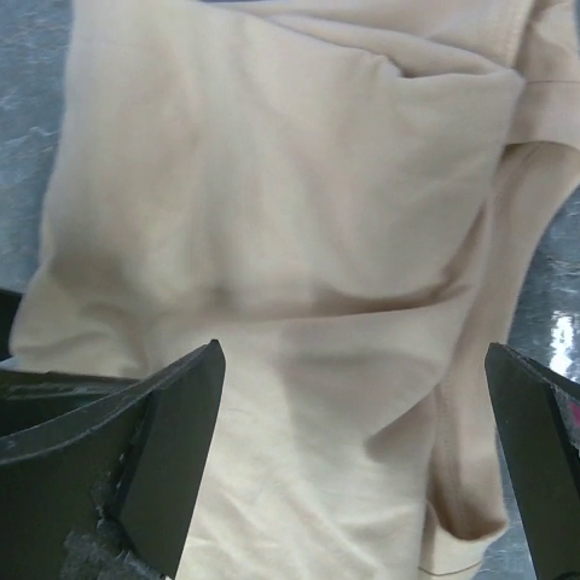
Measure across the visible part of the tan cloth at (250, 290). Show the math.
Physical size ≈ 21.3 cm
Opposite edges: (29, 290), (517, 290)
Apparent size = 517 − 29 = 488 px
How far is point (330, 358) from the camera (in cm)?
17.8
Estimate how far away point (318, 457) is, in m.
0.176
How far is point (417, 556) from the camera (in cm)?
17.7
